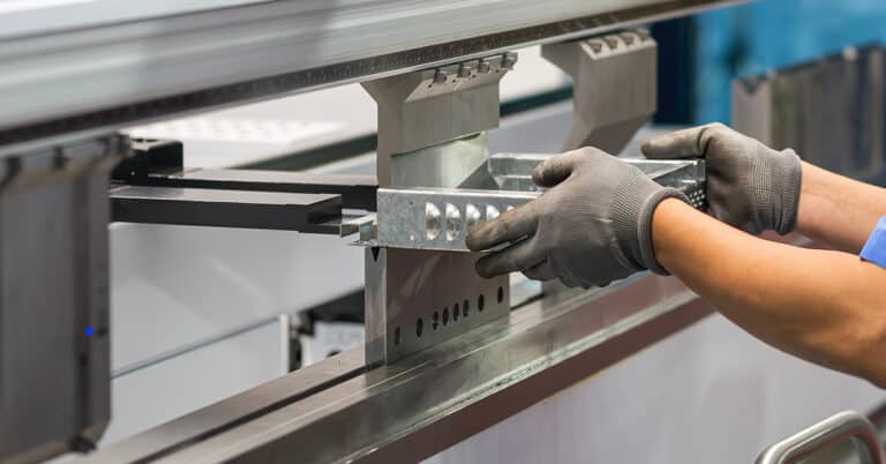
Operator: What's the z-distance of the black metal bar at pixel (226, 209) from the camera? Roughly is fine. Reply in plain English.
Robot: It's about 6 feet away.
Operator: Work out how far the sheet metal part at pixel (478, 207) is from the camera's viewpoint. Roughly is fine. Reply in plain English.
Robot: Its depth is about 6 feet.
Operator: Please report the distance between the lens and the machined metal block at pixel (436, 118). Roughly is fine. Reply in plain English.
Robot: The machined metal block at pixel (436, 118) sits about 6 feet away.
